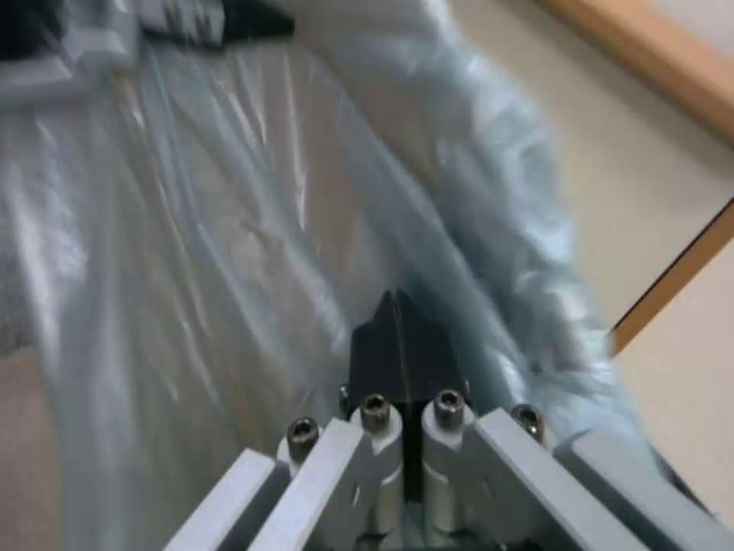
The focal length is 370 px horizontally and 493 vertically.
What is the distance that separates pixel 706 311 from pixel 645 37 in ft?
1.56

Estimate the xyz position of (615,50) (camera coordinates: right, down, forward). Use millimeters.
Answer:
(180, -123, 267)

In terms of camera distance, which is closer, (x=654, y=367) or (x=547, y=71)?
(x=547, y=71)

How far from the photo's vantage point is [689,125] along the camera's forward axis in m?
0.26

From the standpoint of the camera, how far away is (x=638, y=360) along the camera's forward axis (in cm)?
63.9

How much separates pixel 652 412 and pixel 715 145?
0.54 metres

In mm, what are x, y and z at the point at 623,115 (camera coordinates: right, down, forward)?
(196, -93, 283)

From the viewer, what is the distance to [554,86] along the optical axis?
313mm

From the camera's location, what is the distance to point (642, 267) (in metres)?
0.30

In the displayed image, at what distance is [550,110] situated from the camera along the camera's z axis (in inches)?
12.57

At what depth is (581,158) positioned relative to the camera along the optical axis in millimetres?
312

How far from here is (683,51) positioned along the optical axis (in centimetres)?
23.5

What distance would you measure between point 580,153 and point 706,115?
3.25 inches

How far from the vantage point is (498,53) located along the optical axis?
338 millimetres

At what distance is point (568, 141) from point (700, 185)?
9.2 centimetres

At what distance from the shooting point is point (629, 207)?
0.30 m

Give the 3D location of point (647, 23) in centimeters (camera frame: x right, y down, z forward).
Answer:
(18.6, -12.6, 24.4)

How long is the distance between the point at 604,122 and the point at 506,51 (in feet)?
0.31

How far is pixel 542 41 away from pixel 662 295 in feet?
0.60
